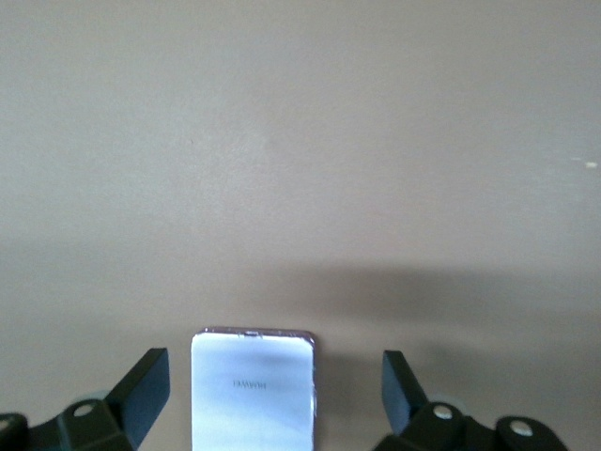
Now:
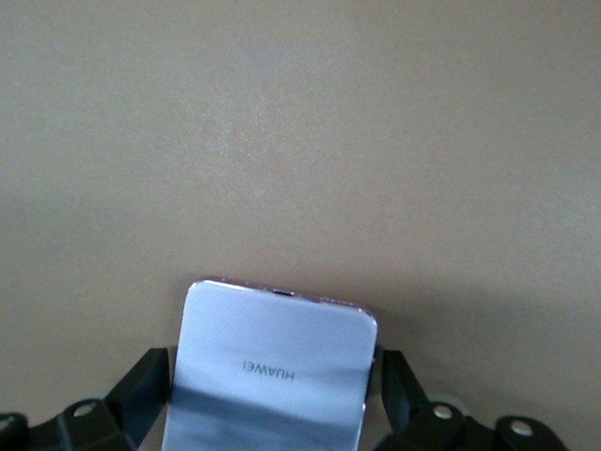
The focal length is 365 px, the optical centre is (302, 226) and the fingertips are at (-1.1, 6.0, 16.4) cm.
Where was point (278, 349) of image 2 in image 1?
[253, 370]
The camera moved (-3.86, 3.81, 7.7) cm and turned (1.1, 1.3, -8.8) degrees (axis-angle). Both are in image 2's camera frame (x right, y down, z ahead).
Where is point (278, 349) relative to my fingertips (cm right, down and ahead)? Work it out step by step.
In image 1: (253, 370)
Lens distortion: small
Corrected for the turn = (253, 370) rotated by (-1.1, -1.3, 8.8) degrees = (222, 369)
Disparity in x = 222 − 278 = -56 px
Pixels from centre = 222 − 302 = -80 px
Depth = (focal length × move right − pixels from centre × move ahead) / disparity = (365 × (-3.86) − (-80) × 7.7) / (-56) = (-1408.9 − (-616)) / (-56) = -792.9 / (-56) = 14.2 cm
Right of the camera = (x − centre x) × depth / focal length = (278 − 302) × 14.2 / 365 = -0.9 cm
Down from the camera = (y − centre y) × depth / focal length = (349 − 226) × 14.2 / 365 = 4.8 cm
From the fingertips = (right, down, depth) − fingertips = (-0.9, 4.8, 14.2) − (-1.1, 6.0, 16.4) = (0.2, -1.2, -2.2) cm
Between the fingers? maybe
